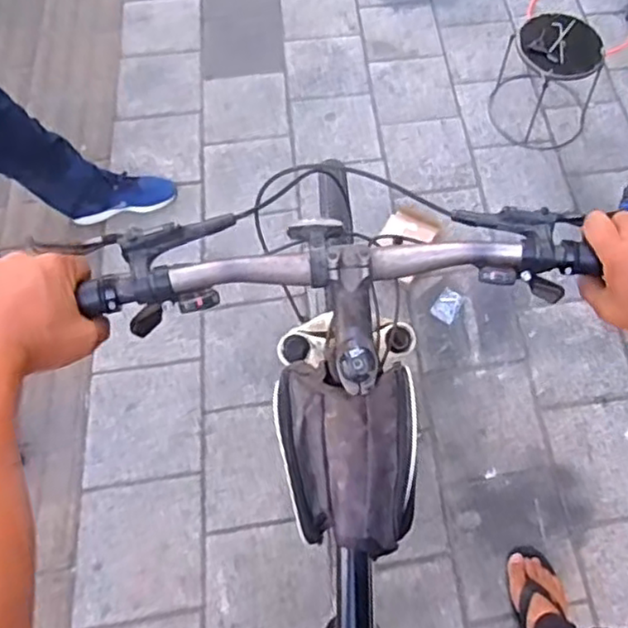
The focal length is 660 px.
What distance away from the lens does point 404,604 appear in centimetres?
139.4

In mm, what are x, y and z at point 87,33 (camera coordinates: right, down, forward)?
(-698, -872, 2059)

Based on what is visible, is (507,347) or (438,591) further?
(507,347)

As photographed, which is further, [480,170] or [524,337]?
[480,170]

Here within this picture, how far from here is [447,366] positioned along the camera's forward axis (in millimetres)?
1560

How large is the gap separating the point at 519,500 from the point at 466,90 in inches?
44.67

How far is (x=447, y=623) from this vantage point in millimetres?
1372

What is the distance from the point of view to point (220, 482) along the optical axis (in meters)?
1.530

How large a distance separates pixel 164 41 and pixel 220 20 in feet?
0.612

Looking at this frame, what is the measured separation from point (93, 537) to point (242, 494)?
290 millimetres

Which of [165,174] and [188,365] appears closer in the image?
[188,365]

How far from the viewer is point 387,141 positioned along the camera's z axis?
180.5 centimetres

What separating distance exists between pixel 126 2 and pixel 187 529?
1.587 m

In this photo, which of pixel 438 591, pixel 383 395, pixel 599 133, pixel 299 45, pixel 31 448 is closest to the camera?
pixel 383 395

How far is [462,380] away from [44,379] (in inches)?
36.21

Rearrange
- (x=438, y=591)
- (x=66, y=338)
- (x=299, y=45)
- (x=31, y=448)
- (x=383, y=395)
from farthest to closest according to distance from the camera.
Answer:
(x=299, y=45) → (x=31, y=448) → (x=438, y=591) → (x=383, y=395) → (x=66, y=338)

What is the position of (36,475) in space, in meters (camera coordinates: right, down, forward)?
(-0.548, 0.311, 1.526)

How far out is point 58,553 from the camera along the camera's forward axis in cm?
148.0

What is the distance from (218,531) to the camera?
148.7cm

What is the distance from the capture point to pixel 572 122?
1.762m

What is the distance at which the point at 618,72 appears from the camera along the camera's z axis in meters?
1.791

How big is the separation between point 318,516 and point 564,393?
3.146ft

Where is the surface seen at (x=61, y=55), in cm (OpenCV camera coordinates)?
(-75.1, -78.2, 201.7)
